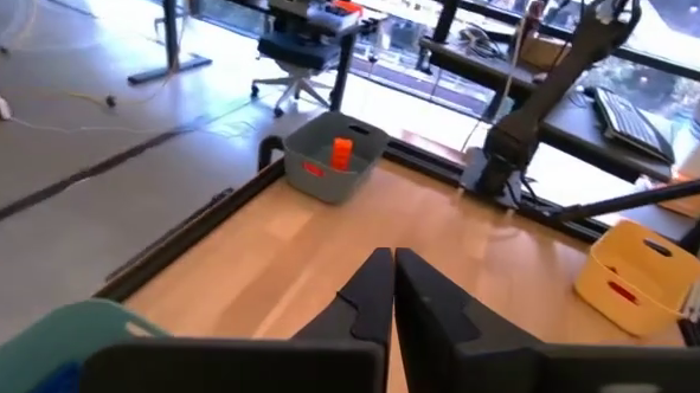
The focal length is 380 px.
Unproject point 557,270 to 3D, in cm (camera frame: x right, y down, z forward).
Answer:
(36.6, 13.1, 66.5)

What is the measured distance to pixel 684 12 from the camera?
2.672 meters

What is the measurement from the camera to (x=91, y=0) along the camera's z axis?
3.992 metres

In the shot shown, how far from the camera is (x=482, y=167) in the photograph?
0.867 m

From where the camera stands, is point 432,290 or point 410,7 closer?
point 432,290

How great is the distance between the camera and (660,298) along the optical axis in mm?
634

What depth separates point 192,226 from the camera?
54.4 cm

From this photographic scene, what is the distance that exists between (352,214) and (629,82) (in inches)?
137.40

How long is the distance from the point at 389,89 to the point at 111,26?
8.781ft

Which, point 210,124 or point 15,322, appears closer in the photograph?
point 15,322

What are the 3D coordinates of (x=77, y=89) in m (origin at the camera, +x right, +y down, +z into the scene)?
(-1.820, -0.716, 2.581)

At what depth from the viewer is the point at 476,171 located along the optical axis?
0.846 metres

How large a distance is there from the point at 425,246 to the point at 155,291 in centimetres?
40.4

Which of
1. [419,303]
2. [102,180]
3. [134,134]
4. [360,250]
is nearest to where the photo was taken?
[419,303]

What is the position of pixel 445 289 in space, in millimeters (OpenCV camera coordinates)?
(20, 19, 77)

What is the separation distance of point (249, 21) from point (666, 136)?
3683mm

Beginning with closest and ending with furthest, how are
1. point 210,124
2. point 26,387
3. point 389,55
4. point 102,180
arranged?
1. point 26,387
2. point 102,180
3. point 210,124
4. point 389,55

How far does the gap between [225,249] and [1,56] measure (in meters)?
3.307

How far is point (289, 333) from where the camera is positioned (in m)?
0.459

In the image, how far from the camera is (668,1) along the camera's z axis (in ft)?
8.853

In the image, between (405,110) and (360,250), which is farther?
(405,110)

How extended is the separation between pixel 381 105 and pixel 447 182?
2.520m

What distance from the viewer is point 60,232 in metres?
1.549
